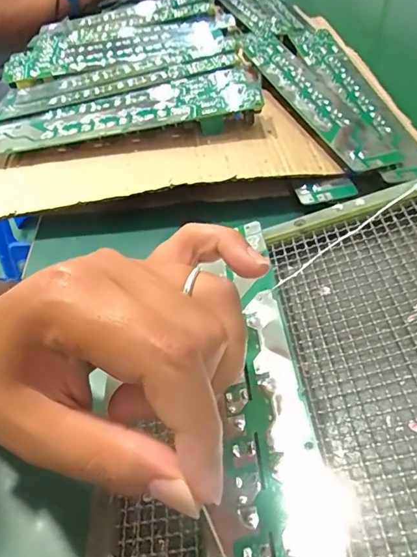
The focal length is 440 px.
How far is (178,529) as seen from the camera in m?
0.181

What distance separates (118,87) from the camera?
1.567ft

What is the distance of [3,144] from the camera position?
0.428 metres

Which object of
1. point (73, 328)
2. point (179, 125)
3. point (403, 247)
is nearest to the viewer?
point (73, 328)

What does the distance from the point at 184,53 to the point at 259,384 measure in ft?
1.488

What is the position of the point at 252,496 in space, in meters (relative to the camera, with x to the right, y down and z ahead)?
(0.016, 0.079, 0.158)

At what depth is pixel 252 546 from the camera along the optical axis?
145 mm

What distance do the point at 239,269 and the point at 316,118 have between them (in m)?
0.272

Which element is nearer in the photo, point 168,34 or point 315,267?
point 315,267

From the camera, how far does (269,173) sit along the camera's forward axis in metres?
0.372

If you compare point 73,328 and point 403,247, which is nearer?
point 73,328

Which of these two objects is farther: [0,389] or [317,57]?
[317,57]

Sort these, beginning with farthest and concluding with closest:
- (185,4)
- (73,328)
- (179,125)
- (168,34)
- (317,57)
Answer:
(185,4), (168,34), (317,57), (179,125), (73,328)

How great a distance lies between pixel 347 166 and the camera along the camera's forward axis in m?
0.366

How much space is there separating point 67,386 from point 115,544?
0.271 ft

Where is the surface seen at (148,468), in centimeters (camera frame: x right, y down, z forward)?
(-1.8, 5.8, 13.2)

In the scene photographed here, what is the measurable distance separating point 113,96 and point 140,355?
403 mm

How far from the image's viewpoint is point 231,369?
0.165 m

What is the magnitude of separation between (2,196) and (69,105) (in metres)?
0.122

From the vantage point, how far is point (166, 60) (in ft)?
1.687

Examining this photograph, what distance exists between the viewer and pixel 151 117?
1.364 feet

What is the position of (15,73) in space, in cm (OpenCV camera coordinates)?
(-23.3, -24.5, 53.8)

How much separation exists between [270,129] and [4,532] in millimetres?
368
